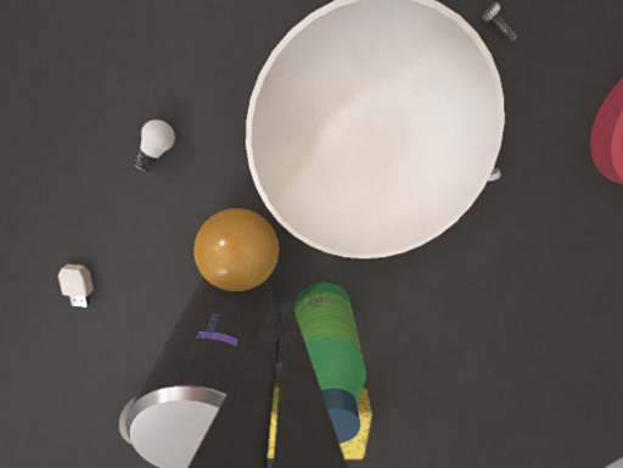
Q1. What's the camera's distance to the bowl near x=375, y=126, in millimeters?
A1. 218

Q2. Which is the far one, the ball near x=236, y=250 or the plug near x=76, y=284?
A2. plug

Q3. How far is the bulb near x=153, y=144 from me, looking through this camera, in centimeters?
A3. 20.5

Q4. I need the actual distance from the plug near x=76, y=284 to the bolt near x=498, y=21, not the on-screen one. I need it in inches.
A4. 13.5

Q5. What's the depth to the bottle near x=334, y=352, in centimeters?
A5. 20.2

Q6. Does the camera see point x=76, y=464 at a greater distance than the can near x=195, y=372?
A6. Yep

